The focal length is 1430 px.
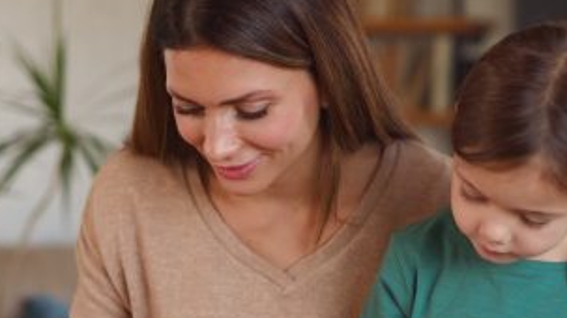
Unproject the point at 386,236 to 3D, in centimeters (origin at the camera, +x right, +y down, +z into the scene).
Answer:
(12, 9, 171)

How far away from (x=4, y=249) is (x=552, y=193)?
2.68m

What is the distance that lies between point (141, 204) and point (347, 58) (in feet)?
1.09

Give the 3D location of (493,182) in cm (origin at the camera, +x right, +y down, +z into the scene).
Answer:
(20, 2, 133)

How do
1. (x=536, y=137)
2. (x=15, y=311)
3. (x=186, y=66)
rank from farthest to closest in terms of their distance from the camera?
1. (x=15, y=311)
2. (x=186, y=66)
3. (x=536, y=137)

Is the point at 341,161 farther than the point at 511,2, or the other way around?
the point at 511,2

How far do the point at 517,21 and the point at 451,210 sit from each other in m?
4.48

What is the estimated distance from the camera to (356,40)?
1.63 meters

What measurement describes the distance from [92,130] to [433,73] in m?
1.68

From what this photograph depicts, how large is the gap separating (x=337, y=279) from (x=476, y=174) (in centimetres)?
38

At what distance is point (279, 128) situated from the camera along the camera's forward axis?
5.11 ft

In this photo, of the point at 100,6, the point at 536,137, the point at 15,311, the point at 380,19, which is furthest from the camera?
the point at 380,19

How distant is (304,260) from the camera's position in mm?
1697

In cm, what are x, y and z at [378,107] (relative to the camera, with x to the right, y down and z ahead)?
(11, -6, 171)

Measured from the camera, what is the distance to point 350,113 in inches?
66.0

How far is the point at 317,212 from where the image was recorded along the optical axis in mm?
1738

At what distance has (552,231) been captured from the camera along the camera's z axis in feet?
4.49

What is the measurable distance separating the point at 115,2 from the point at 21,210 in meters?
0.87

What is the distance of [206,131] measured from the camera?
154 centimetres

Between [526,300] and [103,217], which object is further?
[103,217]

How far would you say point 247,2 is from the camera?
1.54 meters

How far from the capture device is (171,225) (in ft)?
5.71
